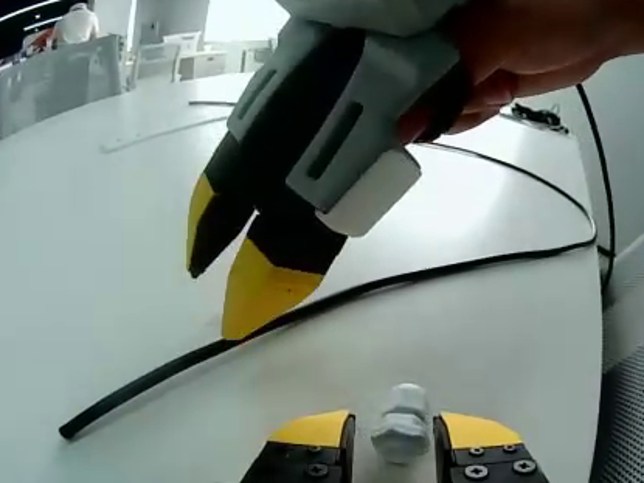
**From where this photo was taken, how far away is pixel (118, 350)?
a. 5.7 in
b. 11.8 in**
a

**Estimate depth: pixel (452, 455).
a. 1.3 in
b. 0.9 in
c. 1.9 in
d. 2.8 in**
d

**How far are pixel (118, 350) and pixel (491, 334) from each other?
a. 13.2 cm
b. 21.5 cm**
b

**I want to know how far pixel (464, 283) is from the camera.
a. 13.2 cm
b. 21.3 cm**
b

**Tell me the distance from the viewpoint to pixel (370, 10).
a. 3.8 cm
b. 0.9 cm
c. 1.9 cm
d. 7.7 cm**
d

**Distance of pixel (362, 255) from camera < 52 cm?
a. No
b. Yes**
b

